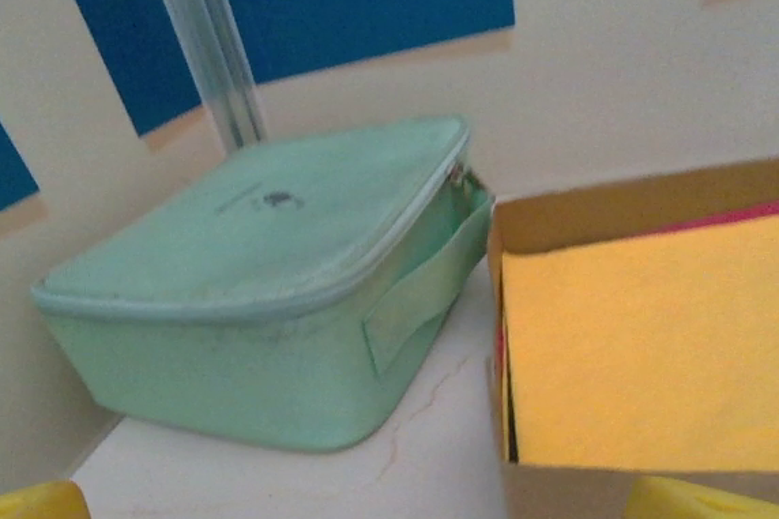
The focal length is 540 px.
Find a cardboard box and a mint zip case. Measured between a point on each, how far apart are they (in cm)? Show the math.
Cardboard box: at (563, 510), depth ~ 16.7 cm
Mint zip case: at (268, 309), depth ~ 22.9 cm
Gap in the image plane ~ 11.9 cm
Depth gap = 22.9 - 16.7 = 6.2 cm
Distance = sqrt(gap in the image plane**2 + depth gap**2) = sqrt(11.9**2 + 6.2**2) = 13.4 cm
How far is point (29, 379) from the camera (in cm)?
34.4
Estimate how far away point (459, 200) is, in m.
0.326
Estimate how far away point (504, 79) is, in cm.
45.7
